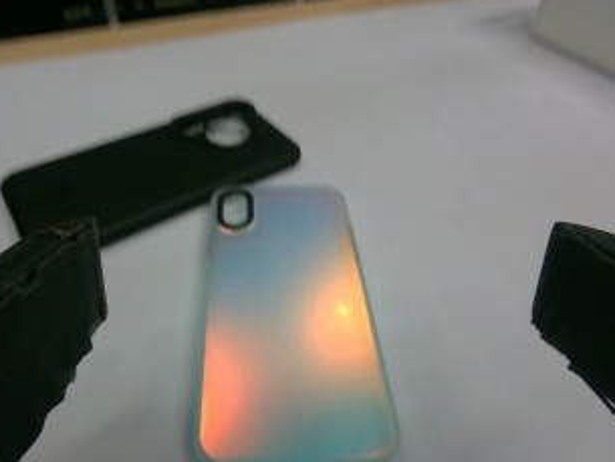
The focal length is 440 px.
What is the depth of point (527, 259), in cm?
23.0
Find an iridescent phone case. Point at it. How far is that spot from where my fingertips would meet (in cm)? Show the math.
Where the fingertips would meet: pixel (318, 245), depth ≈ 11.2 cm
Iridescent phone case: pixel (295, 400), depth ≈ 17.0 cm
Forward = object depth − fingertip depth = 17.0 − 11.2 = 5.8 cm
Right of the fingertips ≈ -0.3 cm
Down from the fingertips ≈ 6.4 cm
Straight-line distance = √(forward² + right² + down²) = √(5.8² + (-0.3)² + 6.4²) = 8.6 cm
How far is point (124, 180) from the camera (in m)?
0.242
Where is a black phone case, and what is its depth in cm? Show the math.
Pixel: (140, 178)
Edges: (17, 223), (280, 133)
Size in pixels = √((280 − 17)² + (223 − 133)²) = 278 px
Actual size ≈ 15.7 cm
Depth = focal length × actual size / size in pixels = 440 × 15.7 / 278 = 24.8 cm
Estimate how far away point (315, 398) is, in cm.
17.1
